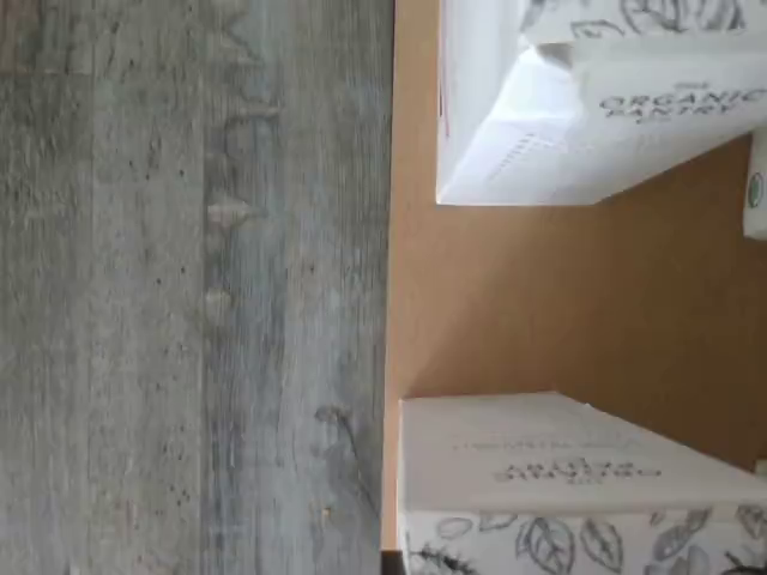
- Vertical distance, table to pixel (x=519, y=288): 0 mm
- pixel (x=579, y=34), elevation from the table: 185 mm
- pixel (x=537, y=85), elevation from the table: 169 mm
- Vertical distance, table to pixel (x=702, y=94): 167 mm
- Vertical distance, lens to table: 300 mm
